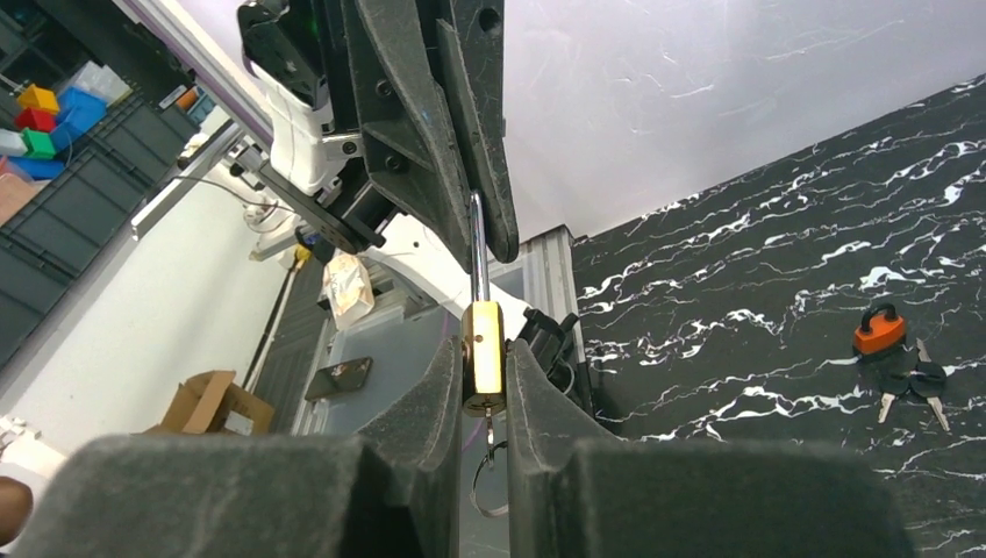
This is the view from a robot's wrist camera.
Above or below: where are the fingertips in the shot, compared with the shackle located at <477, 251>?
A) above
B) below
B)
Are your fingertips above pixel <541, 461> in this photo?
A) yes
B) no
A)
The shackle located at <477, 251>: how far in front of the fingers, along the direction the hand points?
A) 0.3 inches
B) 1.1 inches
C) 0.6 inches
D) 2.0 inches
B)
